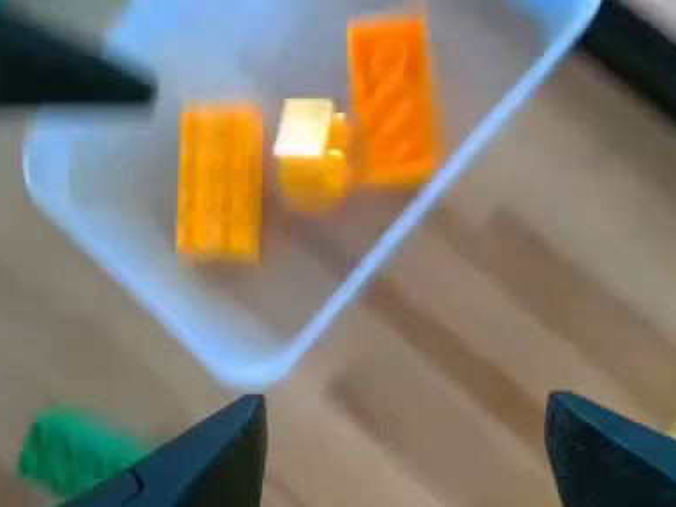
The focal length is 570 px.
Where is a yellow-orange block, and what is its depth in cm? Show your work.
Location: (224, 129)
Endpoints: (218, 258), (221, 103)
Span in the image = sqrt((221 - 218)**2 + (258 - 103)**2) = 155 px
Real span ~ 6.5 cm
Depth = focal length * real span / span in the image = 570 * 6.5 / 155 = 23.9 cm
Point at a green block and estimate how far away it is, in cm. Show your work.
Location: (78, 451)
Endpoints: (59, 494), (102, 418)
Span in the image = sqrt((102 - 59)**2 + (494 - 418)**2) = 87 px
Real span ~ 3.8 cm
Depth = focal length * real span / span in the image = 570 * 3.8 / 87 = 24.9 cm
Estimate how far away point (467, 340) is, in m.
0.250
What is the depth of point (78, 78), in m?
0.140
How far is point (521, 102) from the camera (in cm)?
24.6
